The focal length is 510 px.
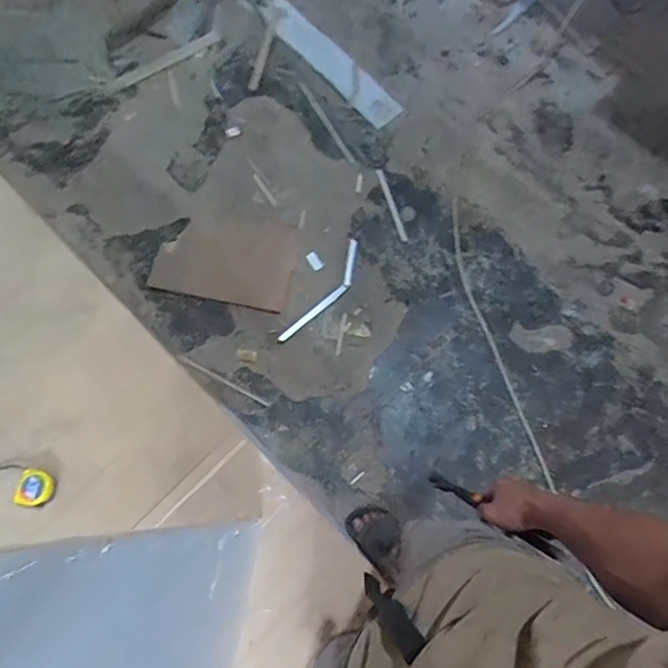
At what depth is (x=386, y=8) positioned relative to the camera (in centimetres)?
201.4

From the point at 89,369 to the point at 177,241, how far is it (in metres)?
0.58

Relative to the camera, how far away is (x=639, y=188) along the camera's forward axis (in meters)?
1.50

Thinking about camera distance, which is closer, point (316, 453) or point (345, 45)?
point (316, 453)

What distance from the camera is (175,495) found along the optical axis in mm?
1020

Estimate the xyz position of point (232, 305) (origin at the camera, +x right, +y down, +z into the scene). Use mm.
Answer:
(-296, -82, 1504)

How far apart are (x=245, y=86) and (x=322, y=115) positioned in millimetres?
281

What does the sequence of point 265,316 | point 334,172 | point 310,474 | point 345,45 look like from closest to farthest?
point 310,474 < point 265,316 < point 334,172 < point 345,45

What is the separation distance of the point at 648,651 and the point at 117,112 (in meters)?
2.01

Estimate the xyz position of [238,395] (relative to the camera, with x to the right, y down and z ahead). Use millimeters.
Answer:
(-272, 175, 1467)

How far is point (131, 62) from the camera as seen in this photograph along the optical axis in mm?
1829

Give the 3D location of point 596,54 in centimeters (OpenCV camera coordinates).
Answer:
(81.5, -86.8, 160.0)

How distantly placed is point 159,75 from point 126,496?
149.6 centimetres

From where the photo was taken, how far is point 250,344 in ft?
4.90

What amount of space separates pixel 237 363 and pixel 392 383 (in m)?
0.45

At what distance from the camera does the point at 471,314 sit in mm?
1501

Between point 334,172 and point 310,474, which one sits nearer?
point 310,474

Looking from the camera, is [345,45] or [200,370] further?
[345,45]

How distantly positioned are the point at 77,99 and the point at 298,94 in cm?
74.6

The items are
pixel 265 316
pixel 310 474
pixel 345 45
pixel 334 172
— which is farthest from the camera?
pixel 345 45

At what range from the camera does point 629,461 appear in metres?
1.34

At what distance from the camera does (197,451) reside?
104.9 centimetres

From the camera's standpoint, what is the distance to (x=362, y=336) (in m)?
1.51
